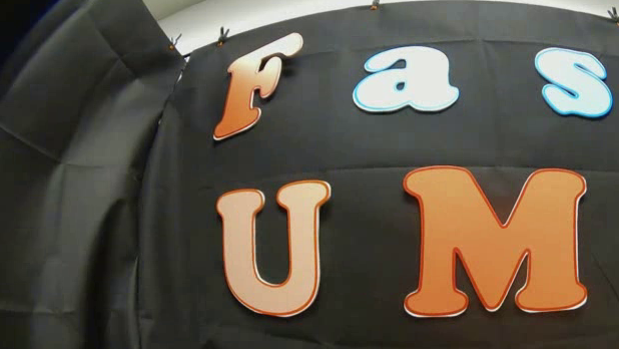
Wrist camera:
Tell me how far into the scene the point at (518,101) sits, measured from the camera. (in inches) Somewhere near 22.5 in.
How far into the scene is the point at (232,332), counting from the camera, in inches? It's 27.4 in away.
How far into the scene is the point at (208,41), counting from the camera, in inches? 42.9 in.
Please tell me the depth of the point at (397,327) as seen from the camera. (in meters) The depth is 0.524 m.
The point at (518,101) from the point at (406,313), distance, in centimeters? 55.8 cm
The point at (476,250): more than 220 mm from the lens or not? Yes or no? yes
